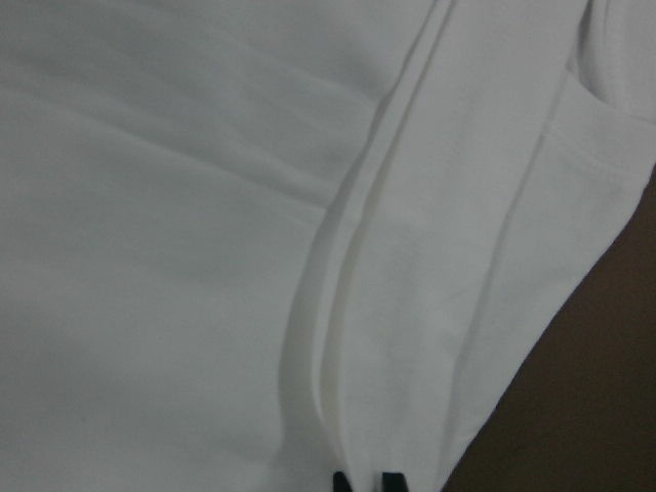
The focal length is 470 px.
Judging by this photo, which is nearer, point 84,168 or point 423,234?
point 84,168

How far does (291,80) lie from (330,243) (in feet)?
0.189

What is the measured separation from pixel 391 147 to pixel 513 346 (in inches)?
3.72

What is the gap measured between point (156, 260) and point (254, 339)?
43 millimetres

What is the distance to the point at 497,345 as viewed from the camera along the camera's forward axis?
189 mm

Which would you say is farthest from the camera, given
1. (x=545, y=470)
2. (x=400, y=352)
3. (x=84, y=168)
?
(x=545, y=470)

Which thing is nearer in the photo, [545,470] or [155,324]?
[155,324]

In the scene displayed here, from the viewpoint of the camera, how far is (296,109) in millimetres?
163

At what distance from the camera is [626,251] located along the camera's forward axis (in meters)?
0.199

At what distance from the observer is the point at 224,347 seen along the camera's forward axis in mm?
163

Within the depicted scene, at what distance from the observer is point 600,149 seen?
0.193 m

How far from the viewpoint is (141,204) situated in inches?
6.07

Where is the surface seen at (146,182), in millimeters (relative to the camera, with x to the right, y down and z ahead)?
(-59, -20, 154)

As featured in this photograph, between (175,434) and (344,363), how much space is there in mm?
62

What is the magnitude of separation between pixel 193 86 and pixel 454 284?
0.116m

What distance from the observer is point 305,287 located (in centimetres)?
16.7

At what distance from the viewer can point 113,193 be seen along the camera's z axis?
5.98 inches

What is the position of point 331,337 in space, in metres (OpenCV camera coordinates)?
(0.001, 0.033, 0.168)

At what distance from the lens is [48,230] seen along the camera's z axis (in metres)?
0.149

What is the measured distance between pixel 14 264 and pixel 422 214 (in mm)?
136

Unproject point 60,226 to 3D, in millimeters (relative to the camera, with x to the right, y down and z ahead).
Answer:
(-85, -6, 149)

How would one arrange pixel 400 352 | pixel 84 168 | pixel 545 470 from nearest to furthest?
1. pixel 84 168
2. pixel 400 352
3. pixel 545 470
